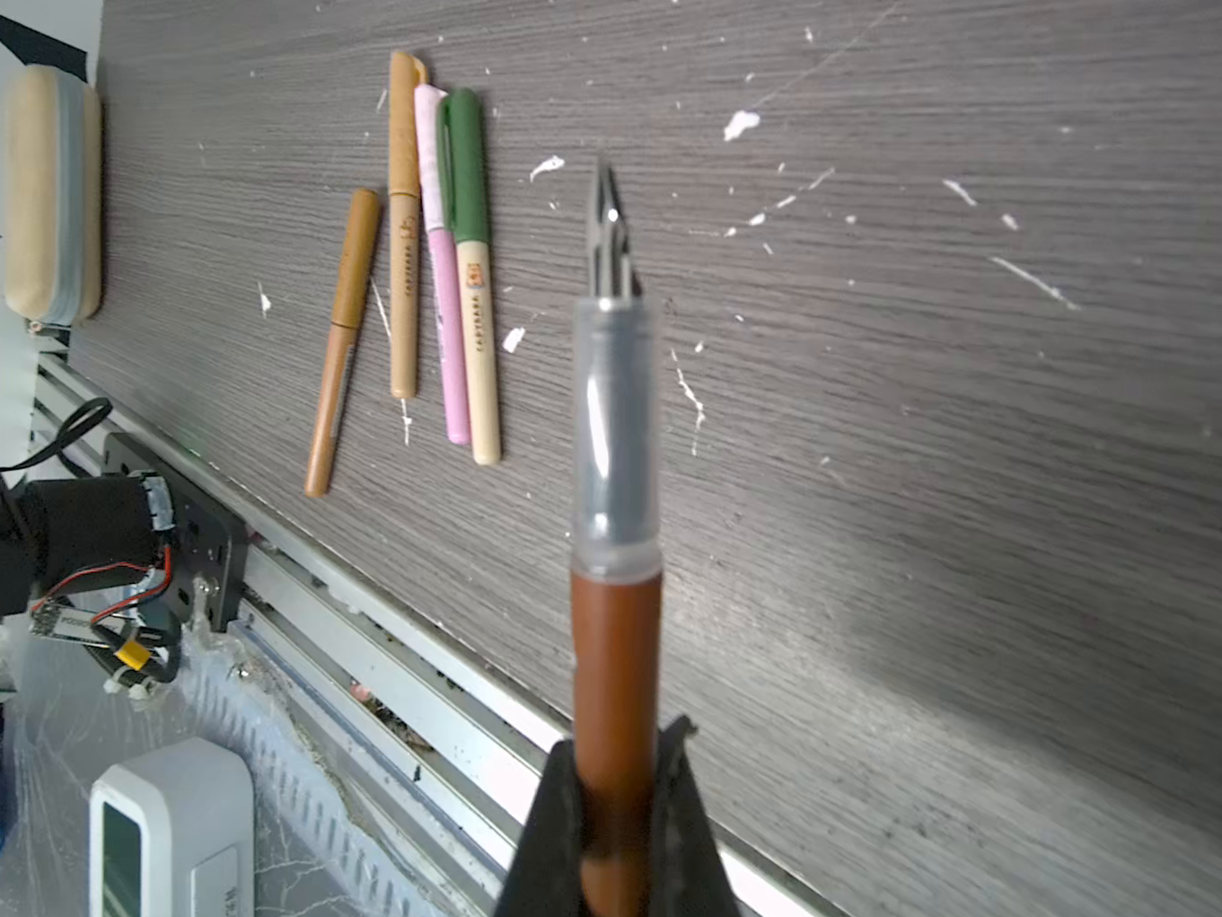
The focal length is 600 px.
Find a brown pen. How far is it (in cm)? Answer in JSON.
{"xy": [361, 218], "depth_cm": 26.9}
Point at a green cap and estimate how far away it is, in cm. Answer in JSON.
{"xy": [457, 113], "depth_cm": 23.1}
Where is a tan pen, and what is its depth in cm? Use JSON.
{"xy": [409, 75], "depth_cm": 25.2}
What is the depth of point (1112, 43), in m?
0.133
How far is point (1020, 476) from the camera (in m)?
0.140
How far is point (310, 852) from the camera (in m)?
0.288
